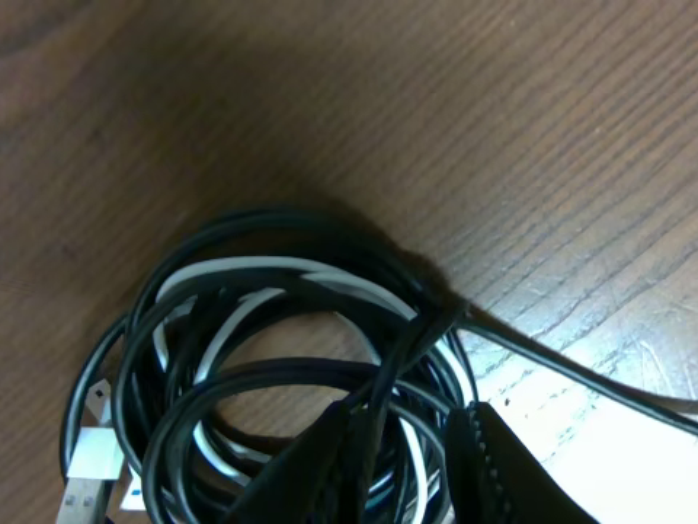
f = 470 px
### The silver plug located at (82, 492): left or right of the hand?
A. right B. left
B

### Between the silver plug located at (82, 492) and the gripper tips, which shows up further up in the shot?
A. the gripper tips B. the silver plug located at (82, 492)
A

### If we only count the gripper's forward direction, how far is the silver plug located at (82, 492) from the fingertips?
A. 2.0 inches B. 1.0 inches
B

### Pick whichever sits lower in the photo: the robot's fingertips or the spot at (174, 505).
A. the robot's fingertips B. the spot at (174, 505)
B

